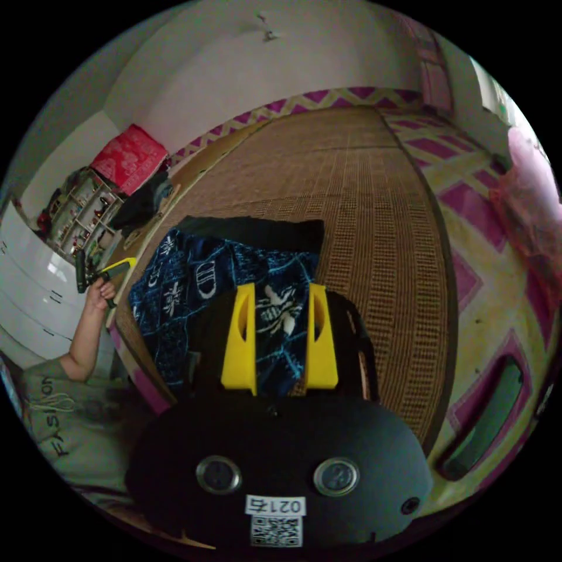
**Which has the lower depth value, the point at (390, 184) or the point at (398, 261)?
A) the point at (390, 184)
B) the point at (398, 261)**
B) the point at (398, 261)

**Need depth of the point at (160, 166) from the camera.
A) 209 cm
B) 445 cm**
A) 209 cm

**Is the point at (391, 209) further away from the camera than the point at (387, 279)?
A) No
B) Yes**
B) Yes

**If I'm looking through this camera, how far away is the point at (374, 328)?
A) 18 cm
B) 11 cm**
A) 18 cm

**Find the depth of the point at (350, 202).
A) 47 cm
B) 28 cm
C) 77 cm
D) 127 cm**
B) 28 cm

